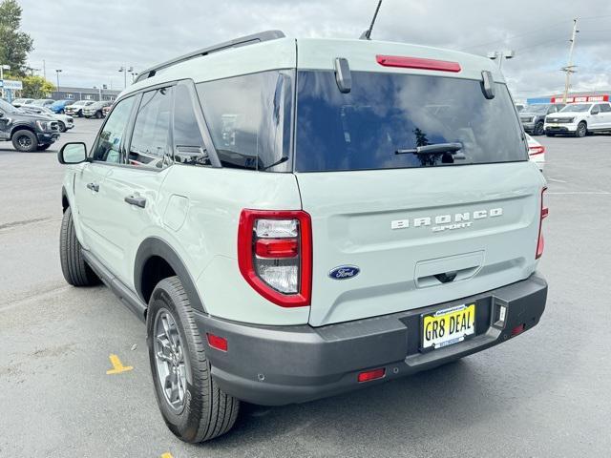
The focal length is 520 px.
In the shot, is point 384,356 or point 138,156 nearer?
point 384,356

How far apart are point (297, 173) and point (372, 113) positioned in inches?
20.2

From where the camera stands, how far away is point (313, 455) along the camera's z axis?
255 centimetres

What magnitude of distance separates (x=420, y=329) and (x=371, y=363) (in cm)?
32

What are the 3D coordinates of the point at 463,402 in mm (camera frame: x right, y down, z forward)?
(926, 1015, 3045)

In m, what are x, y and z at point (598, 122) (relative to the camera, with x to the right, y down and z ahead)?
(15.40, -5.60, 27.34)

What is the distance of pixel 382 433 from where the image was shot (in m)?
2.73

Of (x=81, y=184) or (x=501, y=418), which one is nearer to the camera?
(x=501, y=418)

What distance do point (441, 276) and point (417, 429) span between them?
0.89 meters

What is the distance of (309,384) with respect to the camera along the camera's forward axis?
2.12 meters

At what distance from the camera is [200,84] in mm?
2641

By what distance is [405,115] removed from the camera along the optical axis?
243 centimetres

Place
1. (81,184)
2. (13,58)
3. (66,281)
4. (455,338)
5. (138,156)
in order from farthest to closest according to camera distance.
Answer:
(13,58), (66,281), (81,184), (138,156), (455,338)

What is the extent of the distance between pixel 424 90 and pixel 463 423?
1.78 m

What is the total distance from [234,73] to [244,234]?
0.82m

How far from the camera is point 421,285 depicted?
2.41m

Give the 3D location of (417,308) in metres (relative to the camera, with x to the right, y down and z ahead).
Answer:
(0.52, 0.37, 2.40)

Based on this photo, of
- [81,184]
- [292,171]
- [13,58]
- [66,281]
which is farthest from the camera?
[13,58]

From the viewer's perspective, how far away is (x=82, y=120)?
41.3 m

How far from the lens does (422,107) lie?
8.18ft

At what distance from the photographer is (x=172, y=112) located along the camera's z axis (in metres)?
2.85

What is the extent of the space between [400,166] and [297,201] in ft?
1.93
